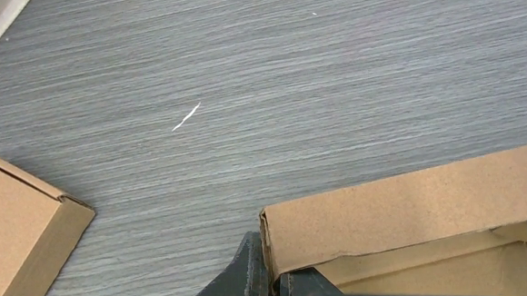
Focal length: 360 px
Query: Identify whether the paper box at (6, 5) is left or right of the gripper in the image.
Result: The answer is left.
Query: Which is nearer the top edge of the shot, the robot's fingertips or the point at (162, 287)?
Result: The robot's fingertips are closer to the top edge than the point at (162, 287).
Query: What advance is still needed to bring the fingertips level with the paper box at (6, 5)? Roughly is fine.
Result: Roughly 215 mm.
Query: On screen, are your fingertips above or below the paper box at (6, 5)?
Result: In the photo, the fingertips are below the paper box at (6, 5).
